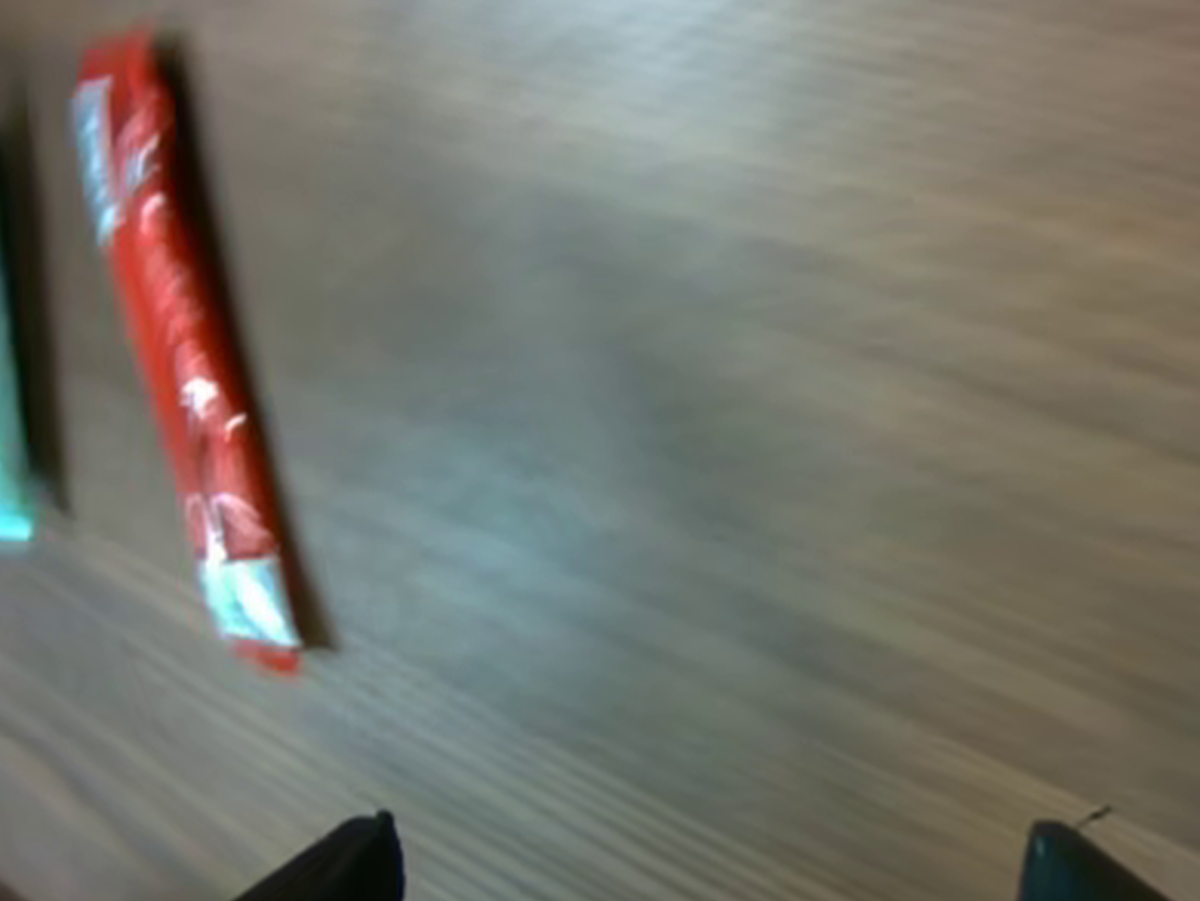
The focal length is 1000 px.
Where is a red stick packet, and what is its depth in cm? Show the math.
Pixel: (124, 115)
Endpoints: (102, 45), (266, 666)
Span in the image = √((266 − 102)² + (666 − 45)²) = 642 px
Real span ≈ 15.4 cm
Distance from the camera = focal length × real span / span in the image = 1000 × 15.4 / 642 = 24.0 cm
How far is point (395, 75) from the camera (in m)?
0.195
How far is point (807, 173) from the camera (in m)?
0.165
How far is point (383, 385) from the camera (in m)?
0.222
